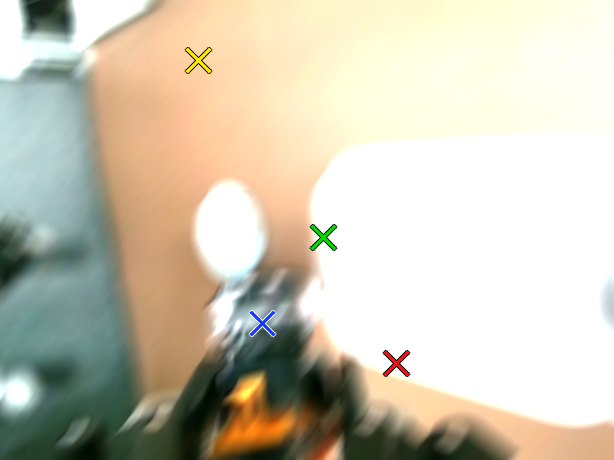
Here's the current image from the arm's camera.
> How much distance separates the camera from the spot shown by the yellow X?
0.933 m
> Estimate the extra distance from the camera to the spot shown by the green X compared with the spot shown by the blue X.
0.412 m
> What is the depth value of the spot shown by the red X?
0.526 m
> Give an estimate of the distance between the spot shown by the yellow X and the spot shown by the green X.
0.568 m
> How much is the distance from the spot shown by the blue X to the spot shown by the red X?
0.410 m
